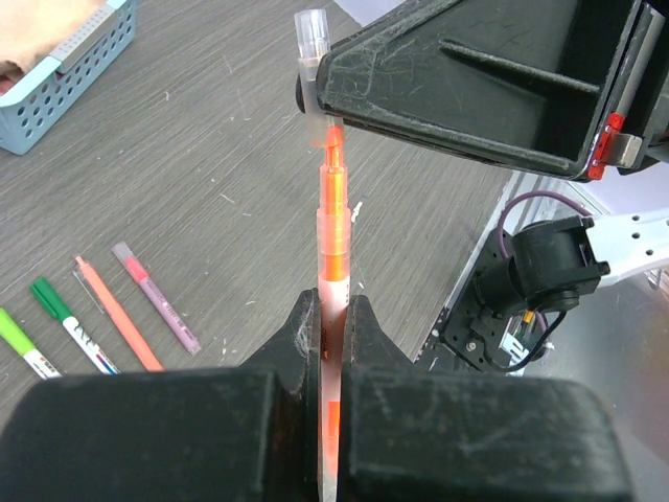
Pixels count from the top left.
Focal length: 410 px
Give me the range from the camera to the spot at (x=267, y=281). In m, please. approx. 0.412 m
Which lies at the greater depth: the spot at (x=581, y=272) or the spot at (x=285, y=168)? the spot at (x=285, y=168)
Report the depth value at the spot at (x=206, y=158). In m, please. approx. 0.437 m
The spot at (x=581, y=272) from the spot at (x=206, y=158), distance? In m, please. approx. 0.391 m
